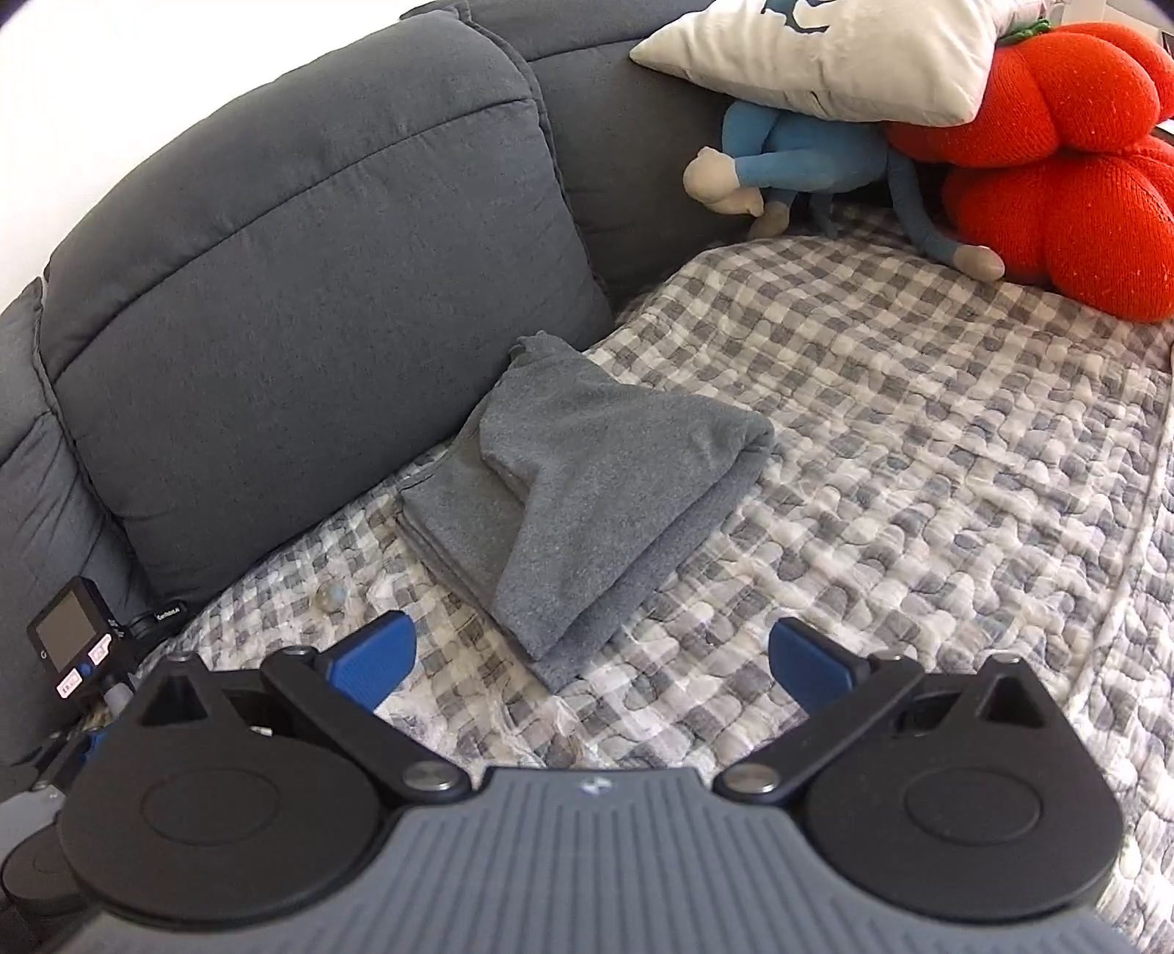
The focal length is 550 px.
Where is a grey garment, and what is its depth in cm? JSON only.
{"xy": [577, 488], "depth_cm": 31.1}
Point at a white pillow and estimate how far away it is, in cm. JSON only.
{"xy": [858, 61], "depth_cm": 29.6}
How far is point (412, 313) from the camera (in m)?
0.41
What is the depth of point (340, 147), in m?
0.37
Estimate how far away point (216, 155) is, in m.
0.34
